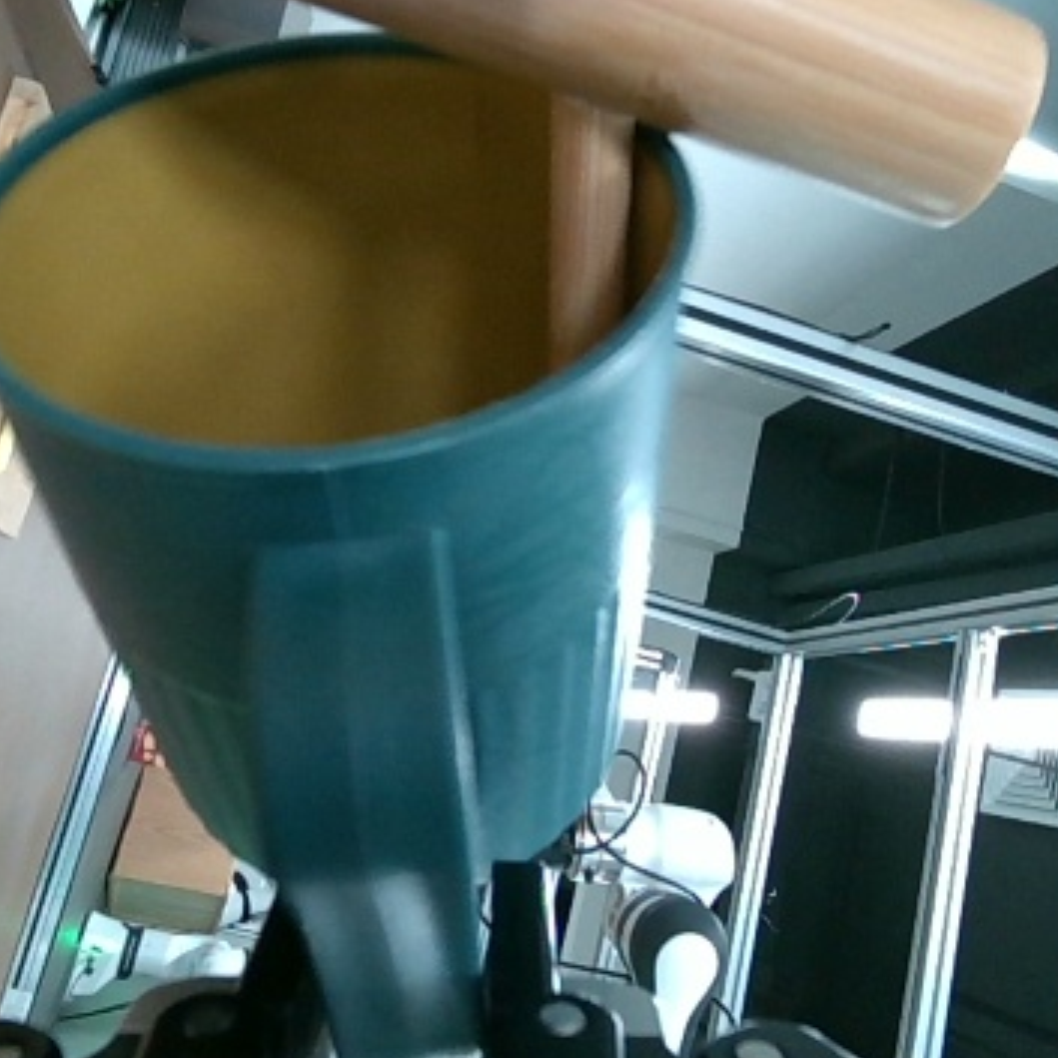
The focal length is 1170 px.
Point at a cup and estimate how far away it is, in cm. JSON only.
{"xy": [250, 286], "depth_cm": 14.7}
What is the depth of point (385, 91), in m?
0.134
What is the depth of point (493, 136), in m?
0.135
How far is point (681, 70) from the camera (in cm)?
10.9
